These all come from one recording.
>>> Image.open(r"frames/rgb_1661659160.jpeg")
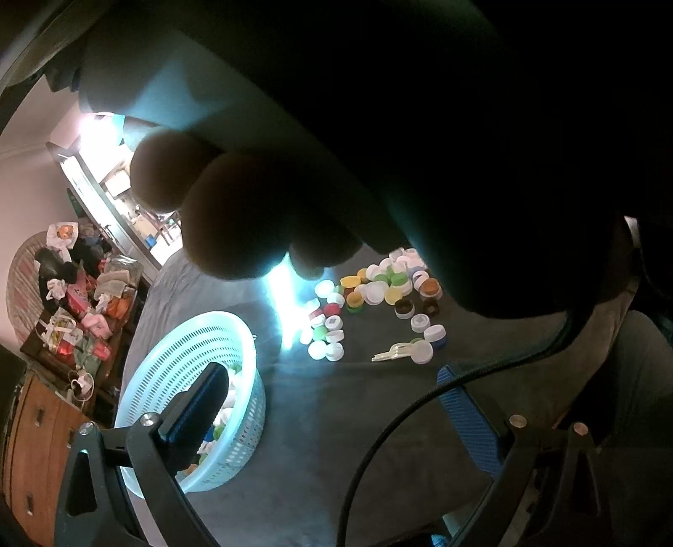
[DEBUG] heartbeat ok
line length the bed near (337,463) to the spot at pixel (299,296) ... 35 cm.
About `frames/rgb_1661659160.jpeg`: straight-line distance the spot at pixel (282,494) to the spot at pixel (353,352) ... 24 cm.
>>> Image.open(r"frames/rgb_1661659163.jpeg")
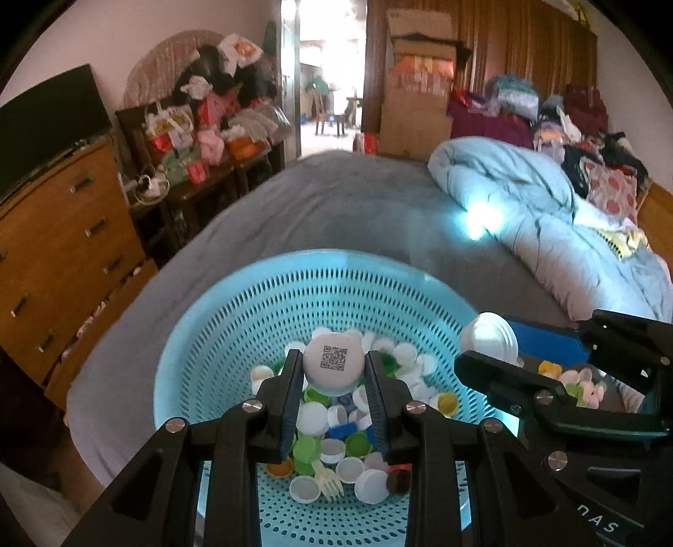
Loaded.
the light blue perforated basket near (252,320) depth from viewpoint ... 31 cm.
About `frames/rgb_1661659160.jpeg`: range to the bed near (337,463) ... 27 cm.
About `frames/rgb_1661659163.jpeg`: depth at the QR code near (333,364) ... 10 cm.
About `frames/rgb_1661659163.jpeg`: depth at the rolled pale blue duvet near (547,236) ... 51 cm.
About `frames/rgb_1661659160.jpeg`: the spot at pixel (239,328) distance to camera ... 36 cm.
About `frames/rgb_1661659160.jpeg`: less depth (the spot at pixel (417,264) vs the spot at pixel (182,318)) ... The spot at pixel (417,264).
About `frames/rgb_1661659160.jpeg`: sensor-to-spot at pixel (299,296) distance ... 55 cm.
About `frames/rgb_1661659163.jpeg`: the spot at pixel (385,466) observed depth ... 22 cm.
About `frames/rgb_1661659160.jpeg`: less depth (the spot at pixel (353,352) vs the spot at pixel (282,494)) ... The spot at pixel (282,494).
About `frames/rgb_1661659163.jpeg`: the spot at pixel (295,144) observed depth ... 250 cm.
